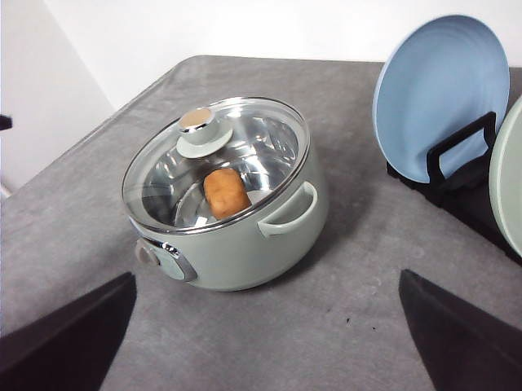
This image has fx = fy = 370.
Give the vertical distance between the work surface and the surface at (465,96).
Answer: 8.3 cm
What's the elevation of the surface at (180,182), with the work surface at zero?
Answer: 7.5 cm
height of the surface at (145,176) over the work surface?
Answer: 11.9 cm
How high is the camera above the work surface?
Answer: 39.2 cm
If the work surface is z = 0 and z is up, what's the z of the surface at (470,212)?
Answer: 2.1 cm
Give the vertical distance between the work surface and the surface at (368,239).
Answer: 0.0 cm
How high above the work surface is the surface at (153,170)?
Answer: 11.5 cm
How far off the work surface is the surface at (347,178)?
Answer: 0.0 cm
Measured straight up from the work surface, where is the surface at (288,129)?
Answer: 12.0 cm
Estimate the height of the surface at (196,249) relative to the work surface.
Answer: 11.1 cm
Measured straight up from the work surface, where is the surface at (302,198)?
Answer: 11.1 cm
